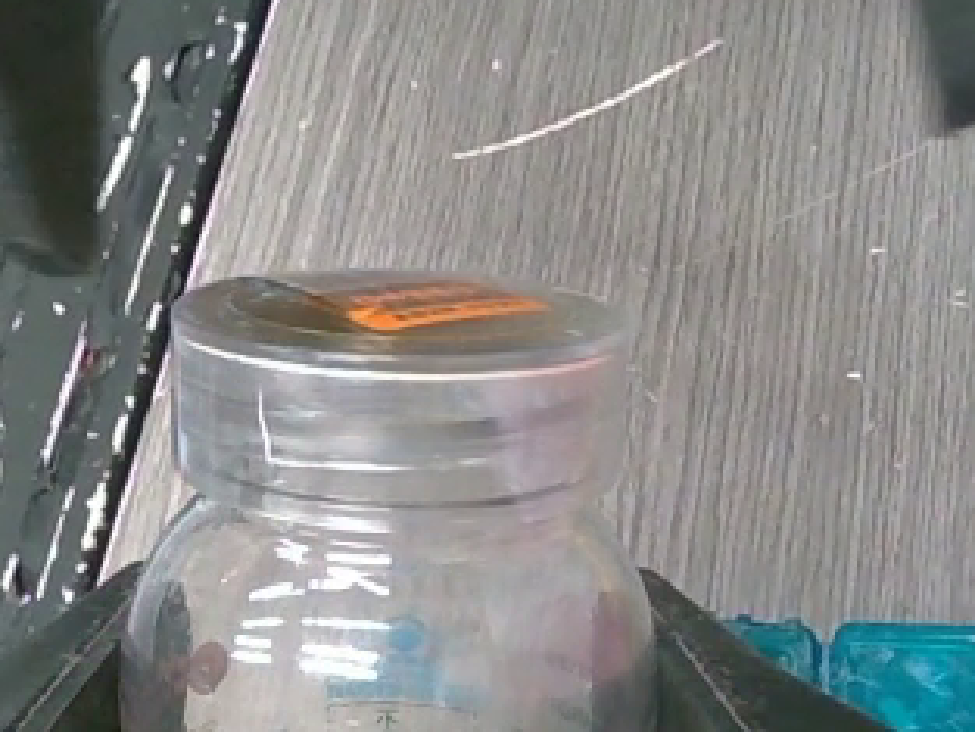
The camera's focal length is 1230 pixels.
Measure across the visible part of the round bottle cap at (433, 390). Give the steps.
Real size ~ 3.7 cm
Opposite edges: (175, 390), (624, 390)
Size in pixels = 624 - 175 = 449 px
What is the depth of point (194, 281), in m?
0.325
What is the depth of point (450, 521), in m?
0.094
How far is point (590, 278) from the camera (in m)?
0.313
